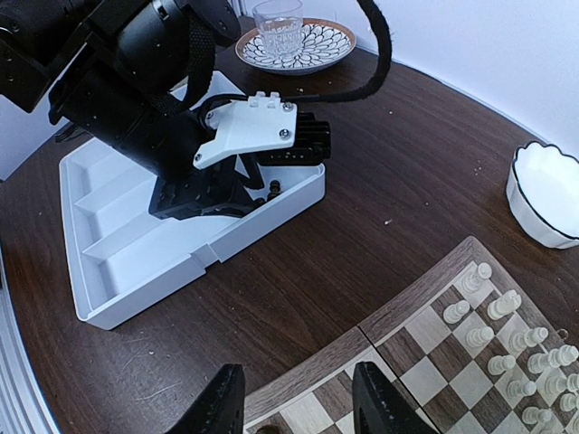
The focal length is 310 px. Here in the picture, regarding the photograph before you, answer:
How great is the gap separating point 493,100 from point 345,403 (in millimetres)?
480

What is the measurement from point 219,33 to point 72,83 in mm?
96

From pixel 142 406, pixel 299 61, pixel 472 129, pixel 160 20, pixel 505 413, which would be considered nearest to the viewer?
pixel 160 20

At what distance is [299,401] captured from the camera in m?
0.200

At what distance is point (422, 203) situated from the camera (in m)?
0.313

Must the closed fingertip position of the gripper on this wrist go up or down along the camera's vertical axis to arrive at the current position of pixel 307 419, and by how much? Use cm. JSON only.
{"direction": "down", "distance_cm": 9.7}

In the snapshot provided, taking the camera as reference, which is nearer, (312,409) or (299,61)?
(312,409)

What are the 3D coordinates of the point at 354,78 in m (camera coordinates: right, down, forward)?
(0.095, -0.216, 0.449)

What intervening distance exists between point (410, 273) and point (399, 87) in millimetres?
300

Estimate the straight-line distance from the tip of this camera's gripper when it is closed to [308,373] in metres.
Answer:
0.137

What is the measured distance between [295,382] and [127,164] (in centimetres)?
35.5

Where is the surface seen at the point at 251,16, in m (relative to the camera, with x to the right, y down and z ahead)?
(-0.108, -0.509, 0.673)

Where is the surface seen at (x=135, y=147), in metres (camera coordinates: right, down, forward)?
(-0.107, -0.045, 0.184)

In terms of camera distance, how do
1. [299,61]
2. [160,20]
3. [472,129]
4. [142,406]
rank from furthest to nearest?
[299,61]
[472,129]
[142,406]
[160,20]

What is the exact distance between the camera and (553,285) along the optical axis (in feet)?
0.794

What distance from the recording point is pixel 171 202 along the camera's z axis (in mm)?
219

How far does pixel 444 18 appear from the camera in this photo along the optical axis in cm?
37.1

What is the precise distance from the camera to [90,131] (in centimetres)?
16.5

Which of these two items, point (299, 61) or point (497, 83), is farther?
point (299, 61)

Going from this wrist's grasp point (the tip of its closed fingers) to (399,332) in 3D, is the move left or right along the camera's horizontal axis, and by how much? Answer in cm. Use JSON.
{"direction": "right", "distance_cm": 8.2}

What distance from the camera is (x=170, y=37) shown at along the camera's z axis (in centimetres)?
12.6

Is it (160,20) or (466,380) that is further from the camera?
(466,380)

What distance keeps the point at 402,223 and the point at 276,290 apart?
0.143 m

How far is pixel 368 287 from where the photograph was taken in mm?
271

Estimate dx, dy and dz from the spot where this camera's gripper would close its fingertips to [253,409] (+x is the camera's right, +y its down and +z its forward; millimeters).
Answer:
(-32, 93, 108)

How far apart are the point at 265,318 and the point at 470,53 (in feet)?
1.551

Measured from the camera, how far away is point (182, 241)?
0.311 metres
